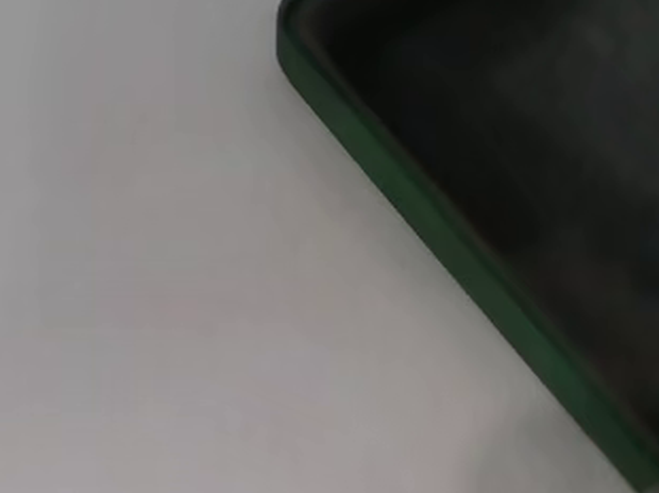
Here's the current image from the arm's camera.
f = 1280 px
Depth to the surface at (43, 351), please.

0.223m.

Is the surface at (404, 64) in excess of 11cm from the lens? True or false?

True.

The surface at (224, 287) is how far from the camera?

0.231m.

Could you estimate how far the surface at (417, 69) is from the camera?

0.240m.

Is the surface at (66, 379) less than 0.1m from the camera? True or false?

False.

